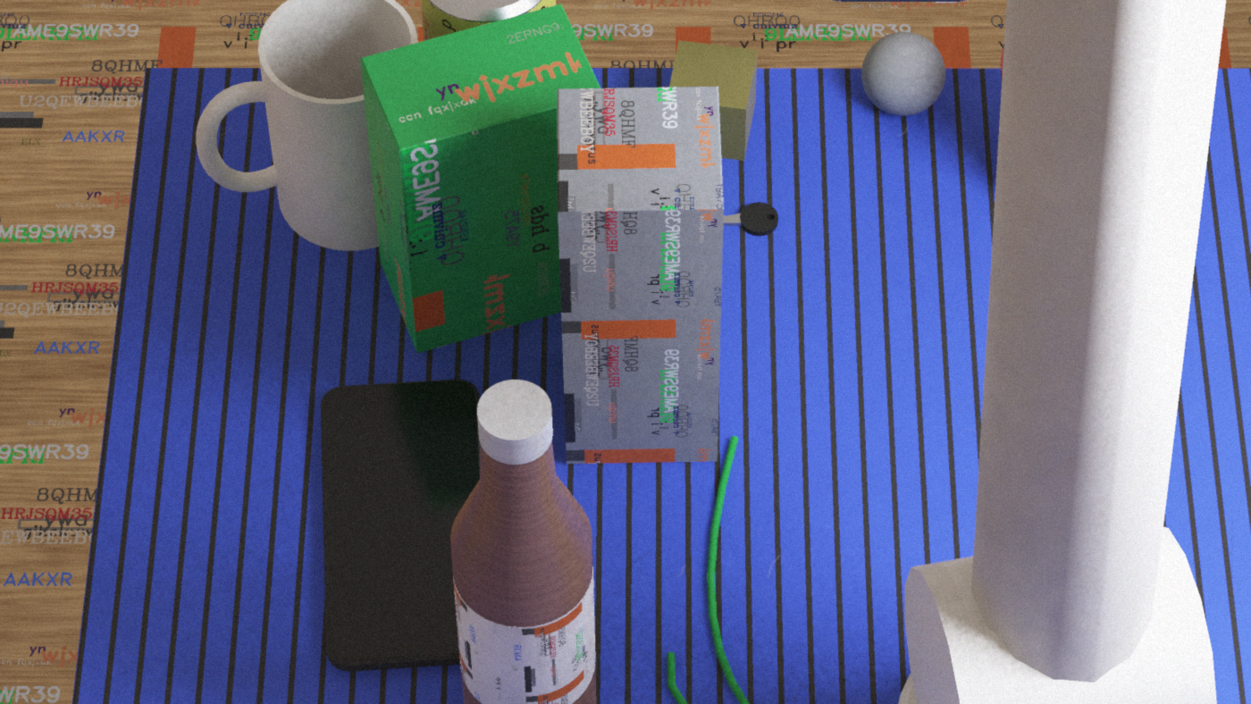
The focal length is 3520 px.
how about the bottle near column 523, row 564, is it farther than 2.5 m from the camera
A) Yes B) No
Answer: B
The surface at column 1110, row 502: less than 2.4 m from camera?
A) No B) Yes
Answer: B
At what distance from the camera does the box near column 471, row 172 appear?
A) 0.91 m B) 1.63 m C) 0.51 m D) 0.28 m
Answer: B
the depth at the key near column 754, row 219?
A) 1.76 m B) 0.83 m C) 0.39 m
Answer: A
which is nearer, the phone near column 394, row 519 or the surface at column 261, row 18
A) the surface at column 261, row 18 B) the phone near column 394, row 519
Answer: B
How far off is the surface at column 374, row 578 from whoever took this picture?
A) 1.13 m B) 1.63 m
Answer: B
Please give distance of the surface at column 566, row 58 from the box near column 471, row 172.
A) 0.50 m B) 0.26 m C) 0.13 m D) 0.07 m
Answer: D
